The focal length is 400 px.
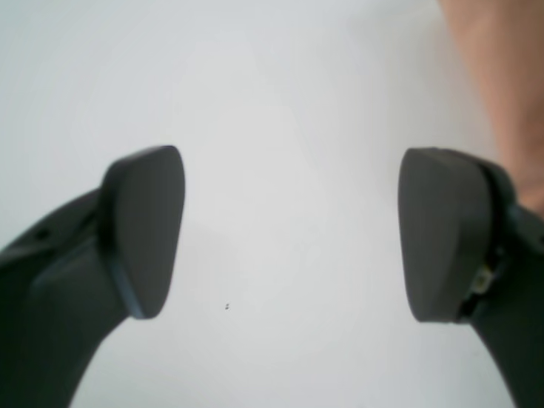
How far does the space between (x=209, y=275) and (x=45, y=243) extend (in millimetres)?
146

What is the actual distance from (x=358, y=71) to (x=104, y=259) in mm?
164

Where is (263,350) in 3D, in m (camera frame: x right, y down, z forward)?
(-0.004, 0.073, 0.201)

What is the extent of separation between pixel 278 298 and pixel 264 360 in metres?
0.031

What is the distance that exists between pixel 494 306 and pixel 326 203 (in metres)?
0.123

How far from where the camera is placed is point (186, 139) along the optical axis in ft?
0.775

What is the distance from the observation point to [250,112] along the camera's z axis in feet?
0.732

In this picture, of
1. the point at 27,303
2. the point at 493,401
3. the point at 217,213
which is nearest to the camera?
the point at 27,303

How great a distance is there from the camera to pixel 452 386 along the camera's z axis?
6.59 inches

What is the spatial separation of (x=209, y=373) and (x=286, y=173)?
11.1 cm

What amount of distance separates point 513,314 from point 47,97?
1.001 feet

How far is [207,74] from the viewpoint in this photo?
23.8cm

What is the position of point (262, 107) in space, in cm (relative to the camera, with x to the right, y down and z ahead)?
(-0.5, -5.3, 22.1)

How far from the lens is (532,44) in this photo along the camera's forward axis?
6.33 inches

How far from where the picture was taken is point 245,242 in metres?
0.213

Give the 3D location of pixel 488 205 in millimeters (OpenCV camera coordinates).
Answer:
(41, 0, 74)

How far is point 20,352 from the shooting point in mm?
67

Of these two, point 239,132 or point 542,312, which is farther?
point 239,132

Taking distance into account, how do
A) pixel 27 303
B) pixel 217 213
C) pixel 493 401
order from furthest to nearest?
1. pixel 217 213
2. pixel 493 401
3. pixel 27 303

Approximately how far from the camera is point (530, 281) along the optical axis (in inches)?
2.76

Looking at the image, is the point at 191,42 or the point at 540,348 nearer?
the point at 540,348

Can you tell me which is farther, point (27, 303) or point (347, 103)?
point (347, 103)

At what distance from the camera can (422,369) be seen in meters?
0.173
